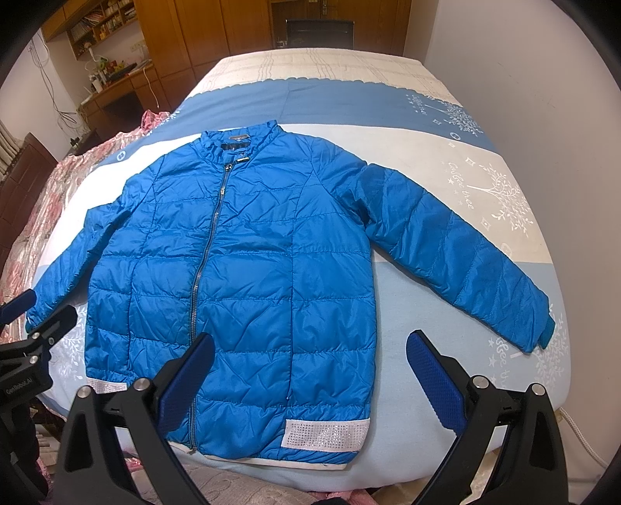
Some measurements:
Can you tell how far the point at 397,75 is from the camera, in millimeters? It's 645 millimeters away.
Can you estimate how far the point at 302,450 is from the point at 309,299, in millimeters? I get 190 millimeters.
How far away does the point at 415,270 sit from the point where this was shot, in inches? It's about 12.1 inches away.
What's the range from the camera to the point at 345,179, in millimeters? Roughly 372 millimeters.
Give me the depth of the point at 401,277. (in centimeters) The depth is 32.1 centimeters.
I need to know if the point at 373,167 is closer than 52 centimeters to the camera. Yes.
